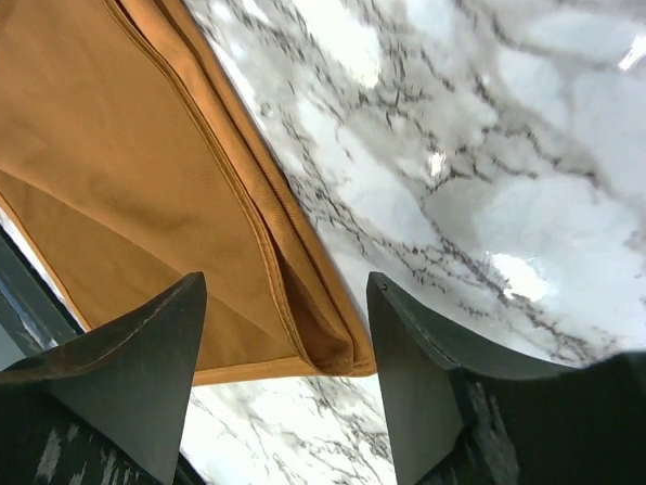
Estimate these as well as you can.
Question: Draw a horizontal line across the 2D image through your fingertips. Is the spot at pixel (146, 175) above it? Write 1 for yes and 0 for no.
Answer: 1.

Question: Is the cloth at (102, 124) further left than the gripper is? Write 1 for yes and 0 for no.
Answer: 1

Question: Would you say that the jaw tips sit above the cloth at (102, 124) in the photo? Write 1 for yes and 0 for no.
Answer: 0.

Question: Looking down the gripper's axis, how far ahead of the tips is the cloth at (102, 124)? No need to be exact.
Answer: Still 4 inches.

